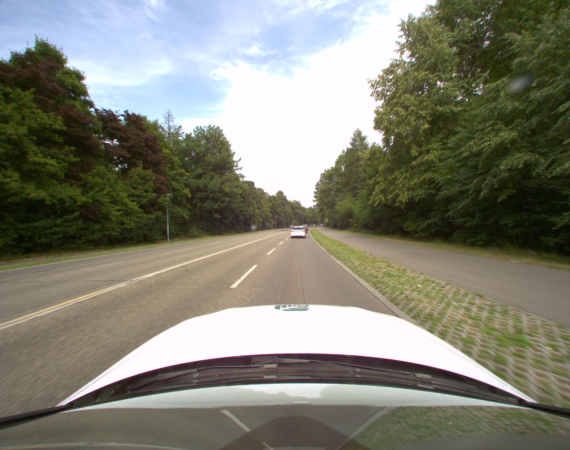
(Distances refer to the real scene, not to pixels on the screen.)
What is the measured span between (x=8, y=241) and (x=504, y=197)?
2372 centimetres

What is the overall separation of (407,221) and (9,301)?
2208 centimetres

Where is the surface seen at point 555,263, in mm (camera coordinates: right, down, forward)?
(8372, 1235, 6711)

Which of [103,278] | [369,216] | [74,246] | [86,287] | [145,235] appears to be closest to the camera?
[86,287]

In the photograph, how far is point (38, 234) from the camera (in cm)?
1292

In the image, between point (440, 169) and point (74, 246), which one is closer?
point (440, 169)

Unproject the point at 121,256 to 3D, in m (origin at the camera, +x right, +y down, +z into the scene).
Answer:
(-9.03, 1.72, 11.46)

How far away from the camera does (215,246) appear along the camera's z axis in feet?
52.7

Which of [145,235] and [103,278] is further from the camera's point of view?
[145,235]

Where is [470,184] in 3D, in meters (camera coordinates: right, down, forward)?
(7.73, -1.66, 9.06)

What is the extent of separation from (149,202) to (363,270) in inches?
929

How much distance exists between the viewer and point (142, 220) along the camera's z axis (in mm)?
20356

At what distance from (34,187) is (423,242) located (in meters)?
23.5

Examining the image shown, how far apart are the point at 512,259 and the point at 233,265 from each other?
10.0 m

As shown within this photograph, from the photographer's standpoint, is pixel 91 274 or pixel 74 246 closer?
pixel 91 274

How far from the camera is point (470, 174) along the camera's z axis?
1048 centimetres

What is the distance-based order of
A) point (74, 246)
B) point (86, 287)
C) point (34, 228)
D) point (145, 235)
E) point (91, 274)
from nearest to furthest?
point (86, 287) → point (91, 274) → point (34, 228) → point (74, 246) → point (145, 235)

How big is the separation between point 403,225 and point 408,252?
7.73 metres

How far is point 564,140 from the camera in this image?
5778 mm

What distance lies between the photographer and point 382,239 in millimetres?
18942

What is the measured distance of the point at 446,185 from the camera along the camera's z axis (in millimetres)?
11792

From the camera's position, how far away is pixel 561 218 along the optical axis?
6567 millimetres

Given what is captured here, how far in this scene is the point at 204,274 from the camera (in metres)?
6.77
